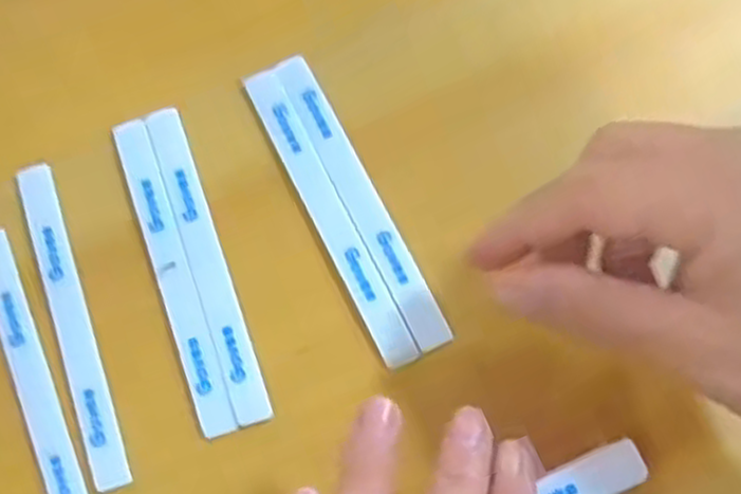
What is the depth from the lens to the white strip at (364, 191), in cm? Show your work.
Edge pixels: (287, 59), (440, 347)
Physical size across the view ~ 11.6 cm
Apparent size = sqrt((440 - 287)**2 + (347 - 59)**2) = 326 px
Focal length ~ 810 px
Distance = focal length * physical size / apparent size = 810 * 11.6 / 326 = 28.8 cm
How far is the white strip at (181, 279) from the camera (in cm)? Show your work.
Edge pixels: (127, 122), (221, 436)
Physical size across the view ~ 11.5 cm
Apparent size = sqrt((221 - 127)**2 + (436 - 122)**2) = 328 px
Distance = focal length * physical size / apparent size = 810 * 11.5 / 328 = 28.4 cm
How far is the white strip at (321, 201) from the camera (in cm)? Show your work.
Edge pixels: (256, 74), (405, 365)
Physical size across the view ~ 11.5 cm
Apparent size = sqrt((405 - 256)**2 + (365 - 74)**2) = 327 px
Distance = focal length * physical size / apparent size = 810 * 11.5 / 327 = 28.5 cm
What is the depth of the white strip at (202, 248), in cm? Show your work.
Edge pixels: (160, 110), (257, 424)
Physical size across the view ~ 11.5 cm
Apparent size = sqrt((257 - 160)**2 + (424 - 110)**2) = 329 px
Distance = focal length * physical size / apparent size = 810 * 11.5 / 329 = 28.3 cm
